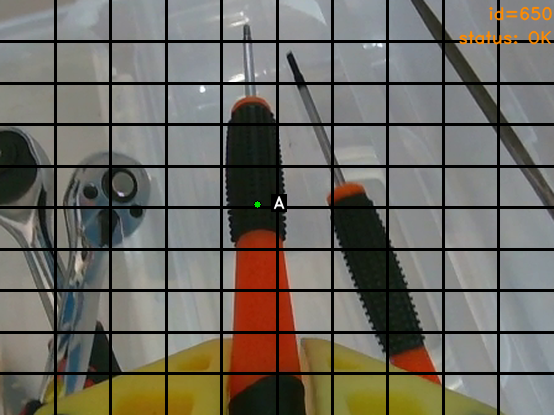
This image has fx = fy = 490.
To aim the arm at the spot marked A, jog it 0.3 cm to the left and 2.3 cm up.
